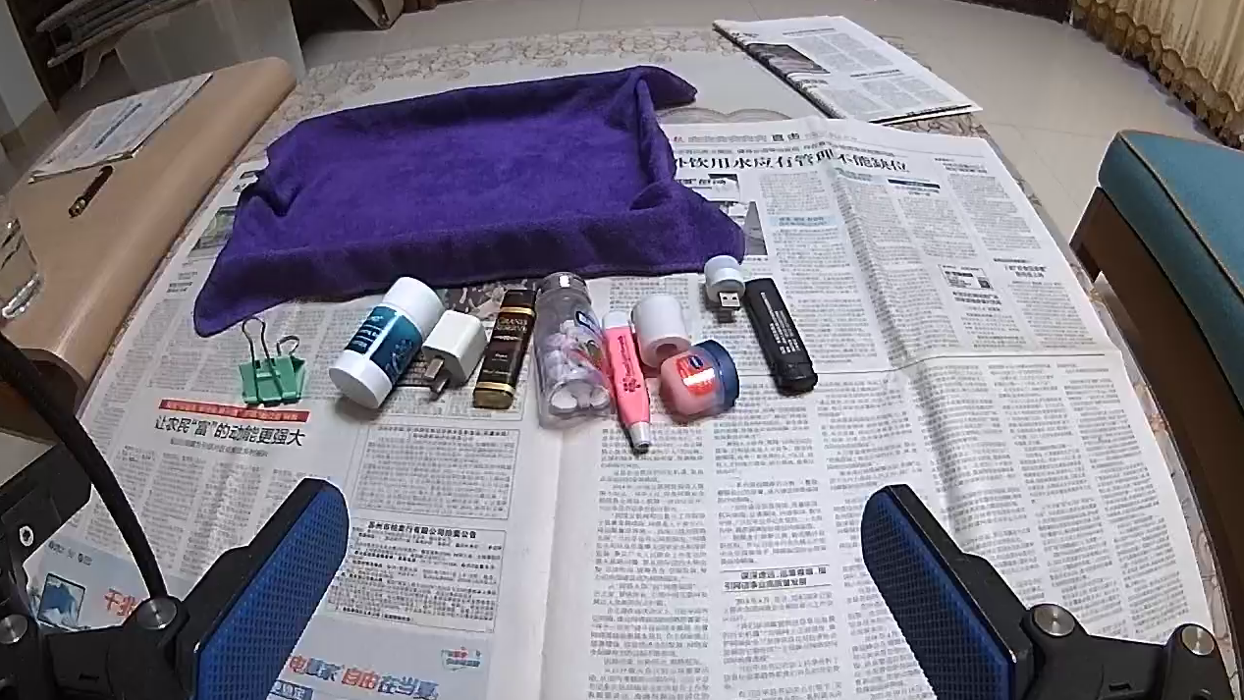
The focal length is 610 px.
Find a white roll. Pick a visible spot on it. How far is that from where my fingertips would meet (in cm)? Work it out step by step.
Where the fingertips would meet: pixel (610, 481), depth ≈ 12.9 cm
White roll: pixel (656, 314), depth ≈ 32.8 cm
Ahead = object depth - fingertip depth = 32.8 - 12.9 = 19.9 cm
Right of the fingertips ≈ 2.6 cm
Down from the fingertips ≈ -3.7 cm
Distance = sqrt(ahead^2 + right^2 + down^2) = sqrt(19.9^2 + 2.6^2 + (-3.7)^2) = 20.4 cm
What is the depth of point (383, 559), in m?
0.267
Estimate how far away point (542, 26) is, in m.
1.804
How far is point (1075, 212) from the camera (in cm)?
108.4
